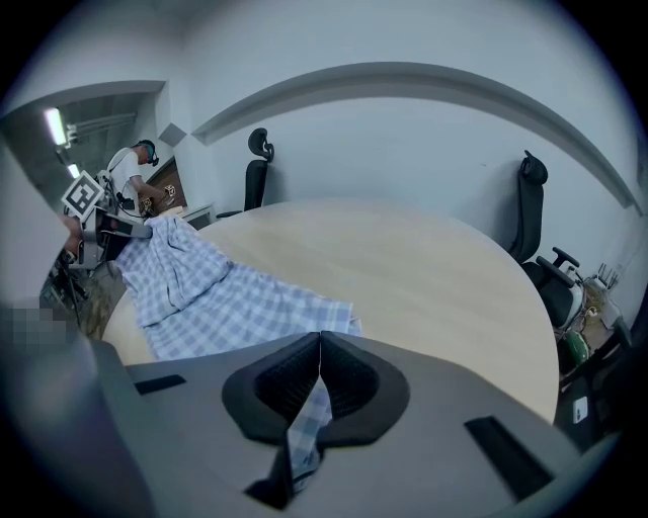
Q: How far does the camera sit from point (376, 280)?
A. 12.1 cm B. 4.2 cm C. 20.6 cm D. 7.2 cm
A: C
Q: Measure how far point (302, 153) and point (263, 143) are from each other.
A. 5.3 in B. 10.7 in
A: B
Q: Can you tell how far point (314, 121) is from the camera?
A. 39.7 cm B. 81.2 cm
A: B
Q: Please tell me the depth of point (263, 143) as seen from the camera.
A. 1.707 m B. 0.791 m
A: B
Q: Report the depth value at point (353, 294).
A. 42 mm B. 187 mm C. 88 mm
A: B
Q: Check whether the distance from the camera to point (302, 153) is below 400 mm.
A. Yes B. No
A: B
